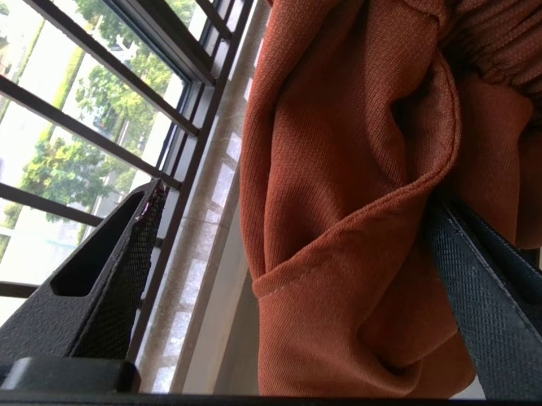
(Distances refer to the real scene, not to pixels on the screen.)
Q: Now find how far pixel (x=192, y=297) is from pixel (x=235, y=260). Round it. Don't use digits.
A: five inches
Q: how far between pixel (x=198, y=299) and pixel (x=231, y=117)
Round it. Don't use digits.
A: seventeen inches
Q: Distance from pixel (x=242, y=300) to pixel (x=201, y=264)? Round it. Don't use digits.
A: five inches
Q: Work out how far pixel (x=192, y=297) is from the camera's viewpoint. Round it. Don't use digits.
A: thirty-three inches
